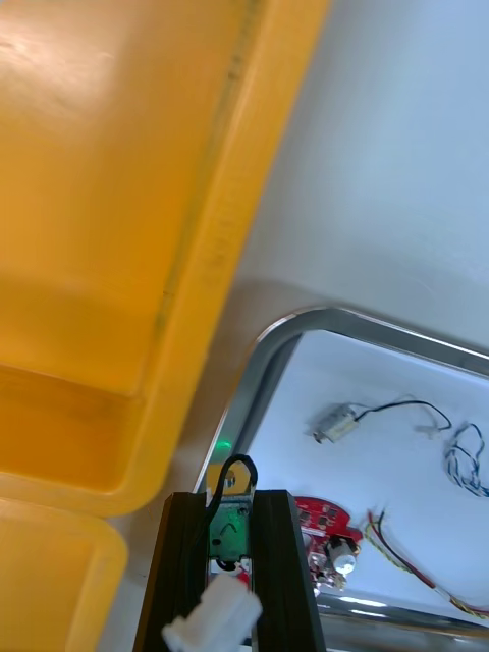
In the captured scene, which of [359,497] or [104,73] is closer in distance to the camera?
[104,73]

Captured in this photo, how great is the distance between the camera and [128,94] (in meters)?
0.17

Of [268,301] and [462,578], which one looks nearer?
[268,301]

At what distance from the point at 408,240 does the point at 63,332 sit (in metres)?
0.19

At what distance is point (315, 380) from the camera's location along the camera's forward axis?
233mm

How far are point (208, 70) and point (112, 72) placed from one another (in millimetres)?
41

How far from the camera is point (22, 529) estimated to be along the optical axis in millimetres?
185

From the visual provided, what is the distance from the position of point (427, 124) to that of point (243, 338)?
13.9 cm

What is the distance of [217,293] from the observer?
140 mm

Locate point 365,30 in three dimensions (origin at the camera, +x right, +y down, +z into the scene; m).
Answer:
(0.056, -0.124, 0.171)

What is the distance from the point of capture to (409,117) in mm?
184

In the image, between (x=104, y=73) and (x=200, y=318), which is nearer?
(x=200, y=318)

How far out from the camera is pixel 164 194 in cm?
19.0

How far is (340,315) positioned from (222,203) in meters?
0.09

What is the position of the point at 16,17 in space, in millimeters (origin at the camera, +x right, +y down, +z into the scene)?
(-88, -121, 160)

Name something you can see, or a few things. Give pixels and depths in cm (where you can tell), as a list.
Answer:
- white plug (218, 611)
- circuit board (325, 513): 27.3 cm

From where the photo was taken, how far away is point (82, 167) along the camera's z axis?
0.601 ft

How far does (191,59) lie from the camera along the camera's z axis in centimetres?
16.9
